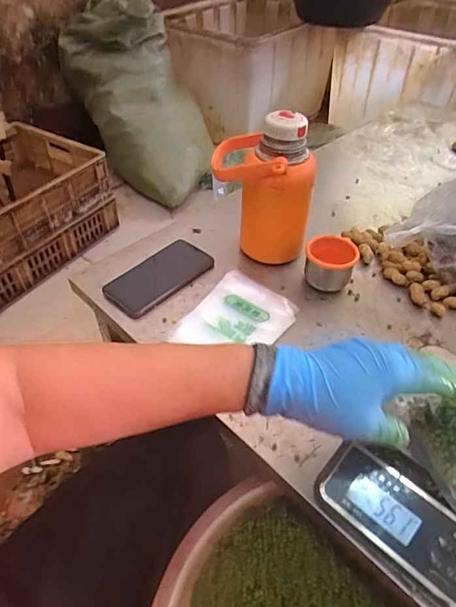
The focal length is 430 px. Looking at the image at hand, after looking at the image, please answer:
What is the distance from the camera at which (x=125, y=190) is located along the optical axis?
5.833ft

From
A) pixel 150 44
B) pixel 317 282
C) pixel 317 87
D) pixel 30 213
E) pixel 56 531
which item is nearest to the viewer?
pixel 56 531

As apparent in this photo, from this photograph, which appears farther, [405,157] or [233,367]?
[405,157]

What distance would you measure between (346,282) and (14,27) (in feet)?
5.649

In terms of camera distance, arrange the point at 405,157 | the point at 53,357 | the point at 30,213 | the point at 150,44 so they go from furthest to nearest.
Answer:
1. the point at 150,44
2. the point at 30,213
3. the point at 405,157
4. the point at 53,357

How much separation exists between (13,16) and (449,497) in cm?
220.1

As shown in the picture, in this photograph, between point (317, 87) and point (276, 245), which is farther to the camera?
point (317, 87)

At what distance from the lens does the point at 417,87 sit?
68.16 inches

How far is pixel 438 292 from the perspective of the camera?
1.977 ft

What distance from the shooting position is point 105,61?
60.10 inches

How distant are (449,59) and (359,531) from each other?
1813 millimetres

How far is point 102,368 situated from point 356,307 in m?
0.390

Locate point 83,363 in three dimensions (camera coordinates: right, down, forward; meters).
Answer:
(-0.101, 0.042, 0.304)

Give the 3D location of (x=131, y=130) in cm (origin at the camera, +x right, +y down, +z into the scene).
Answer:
(-36.0, -64.5, 161.1)

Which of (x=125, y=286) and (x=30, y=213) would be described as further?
(x=30, y=213)

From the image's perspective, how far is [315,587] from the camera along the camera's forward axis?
0.431 metres

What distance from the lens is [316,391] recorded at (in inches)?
12.15

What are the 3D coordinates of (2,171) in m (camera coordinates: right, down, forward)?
(-0.573, -0.334, 1.097)

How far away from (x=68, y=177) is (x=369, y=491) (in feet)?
3.924

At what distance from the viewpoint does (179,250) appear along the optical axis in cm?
66.4

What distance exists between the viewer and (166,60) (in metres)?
1.648

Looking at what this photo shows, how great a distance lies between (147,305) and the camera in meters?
0.576

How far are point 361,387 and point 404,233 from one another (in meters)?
0.334
